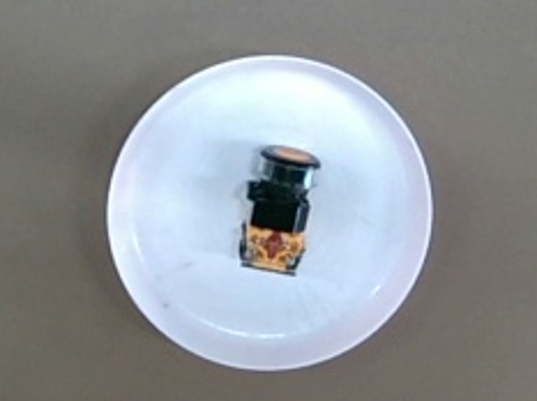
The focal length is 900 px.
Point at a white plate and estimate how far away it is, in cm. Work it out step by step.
Position in the image: (187, 162)
Edges: (156, 326), (382, 100)
Apparent size = √((382 − 156)² + (326 − 100)²) = 320 px
Actual size ≈ 18.7 cm
Distance from the camera = focal length × actual size / apparent size = 900 × 18.7 / 320 = 52.6 cm
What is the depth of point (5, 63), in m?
0.50
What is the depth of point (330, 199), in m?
0.52
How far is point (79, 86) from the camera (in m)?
0.51
